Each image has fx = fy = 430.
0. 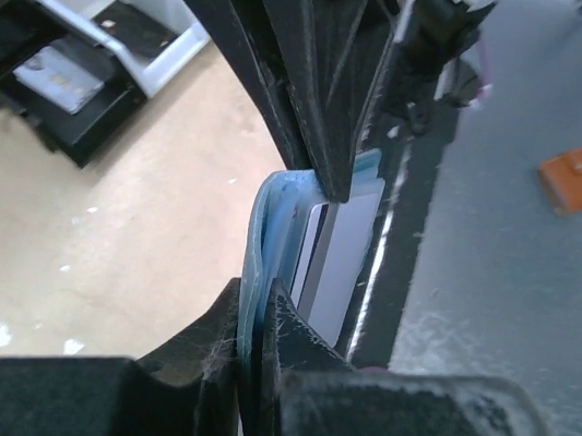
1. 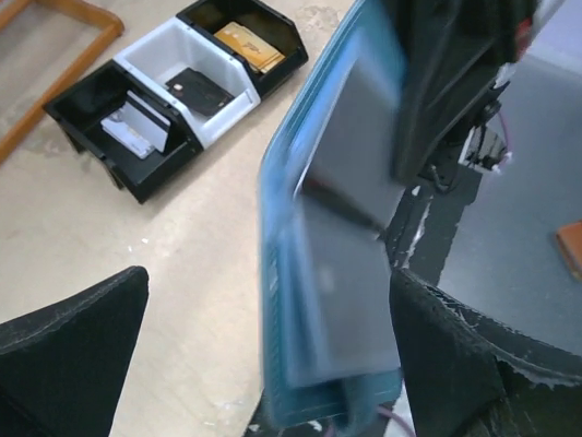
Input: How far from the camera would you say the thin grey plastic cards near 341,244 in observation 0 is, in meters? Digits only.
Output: 0.187
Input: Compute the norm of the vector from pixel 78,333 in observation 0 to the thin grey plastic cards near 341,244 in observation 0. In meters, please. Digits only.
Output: 0.365
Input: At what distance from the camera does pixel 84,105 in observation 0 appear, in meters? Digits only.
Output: 0.512
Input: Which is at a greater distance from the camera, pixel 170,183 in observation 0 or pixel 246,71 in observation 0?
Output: pixel 170,183 in observation 0
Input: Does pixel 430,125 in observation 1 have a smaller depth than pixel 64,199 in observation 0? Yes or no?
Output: yes
